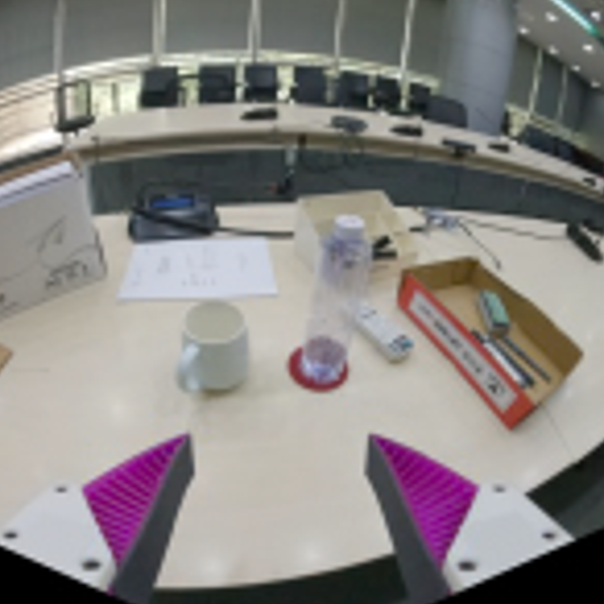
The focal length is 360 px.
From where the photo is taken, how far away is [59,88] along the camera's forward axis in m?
3.220

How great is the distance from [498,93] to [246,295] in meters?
4.751

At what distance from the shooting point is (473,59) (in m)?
3.349

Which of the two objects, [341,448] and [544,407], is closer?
[341,448]

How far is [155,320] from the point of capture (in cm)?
56.5

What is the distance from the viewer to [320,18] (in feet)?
13.829

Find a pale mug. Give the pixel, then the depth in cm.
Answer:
(213, 349), 41.7 cm

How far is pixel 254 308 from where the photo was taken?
0.618m

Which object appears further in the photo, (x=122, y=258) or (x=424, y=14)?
(x=424, y=14)

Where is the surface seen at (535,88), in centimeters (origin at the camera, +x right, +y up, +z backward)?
(518.1, 462.1, -548.2)

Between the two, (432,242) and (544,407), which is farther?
(432,242)

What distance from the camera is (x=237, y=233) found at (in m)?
0.798

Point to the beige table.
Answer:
[109,403]

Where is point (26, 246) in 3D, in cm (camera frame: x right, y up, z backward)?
(-47.6, 9.9, -48.8)

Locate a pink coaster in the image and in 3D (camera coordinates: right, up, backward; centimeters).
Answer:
(299,374), at (-0.2, -10.4, -51.4)

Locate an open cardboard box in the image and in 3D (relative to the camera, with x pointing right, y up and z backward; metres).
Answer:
(494, 337), at (0.364, -0.065, -0.612)

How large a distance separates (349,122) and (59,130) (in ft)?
10.921

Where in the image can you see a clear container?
[345,246]

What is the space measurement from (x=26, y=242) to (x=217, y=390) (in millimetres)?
425

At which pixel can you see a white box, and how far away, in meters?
(18, 246), 0.475 meters

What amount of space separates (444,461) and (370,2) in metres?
6.370

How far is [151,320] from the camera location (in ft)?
1.851

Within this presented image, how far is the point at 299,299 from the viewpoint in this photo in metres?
0.647
